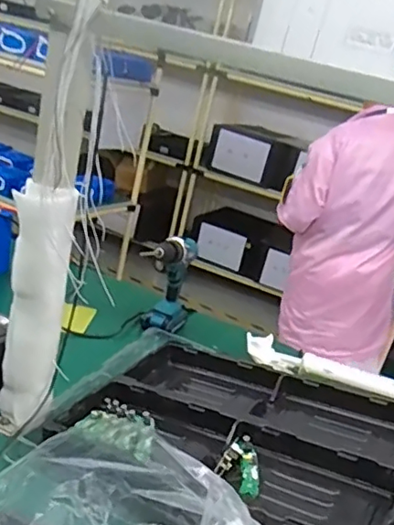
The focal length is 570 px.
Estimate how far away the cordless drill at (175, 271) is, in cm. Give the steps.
Edges: (173, 235), (161, 330)
True size ≈ 20.3 cm
Apparent size = √((173 - 161)² + (330 - 235)²) = 96 px
Distance from the camera = focal length · true size / apparent size = 570 · 20.3 / 96 = 120.5 cm
